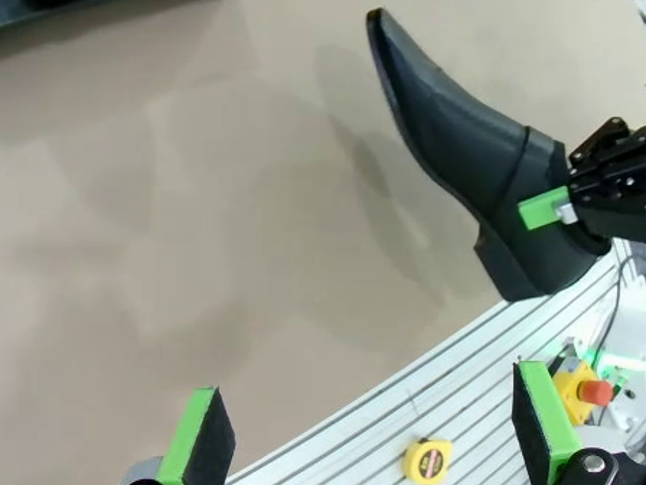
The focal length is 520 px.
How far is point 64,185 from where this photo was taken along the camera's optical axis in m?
0.349

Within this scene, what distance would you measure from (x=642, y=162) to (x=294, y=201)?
0.268 metres

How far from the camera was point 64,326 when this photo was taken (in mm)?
343

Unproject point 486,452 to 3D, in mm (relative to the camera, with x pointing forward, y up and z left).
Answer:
(675, -297, -227)

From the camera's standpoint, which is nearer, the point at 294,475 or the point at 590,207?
the point at 590,207

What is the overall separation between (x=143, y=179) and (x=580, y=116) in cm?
52.5

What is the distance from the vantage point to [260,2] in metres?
0.422

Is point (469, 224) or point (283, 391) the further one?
point (469, 224)

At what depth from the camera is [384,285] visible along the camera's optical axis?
1.509ft

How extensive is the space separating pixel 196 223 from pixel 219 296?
0.192 ft

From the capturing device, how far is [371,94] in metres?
0.465

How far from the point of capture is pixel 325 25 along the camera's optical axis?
0.448 m

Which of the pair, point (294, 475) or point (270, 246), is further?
point (294, 475)

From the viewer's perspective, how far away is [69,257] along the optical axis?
1.146ft

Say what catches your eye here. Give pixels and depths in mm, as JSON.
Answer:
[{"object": "counter", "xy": [159, 220], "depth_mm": 379}, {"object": "carried shoe", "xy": [470, 168], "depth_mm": 366}]

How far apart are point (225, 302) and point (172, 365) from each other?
64mm

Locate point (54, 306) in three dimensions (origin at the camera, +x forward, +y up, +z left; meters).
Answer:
(0.342, -0.046, 0.194)

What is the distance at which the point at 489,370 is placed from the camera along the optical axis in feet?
2.239
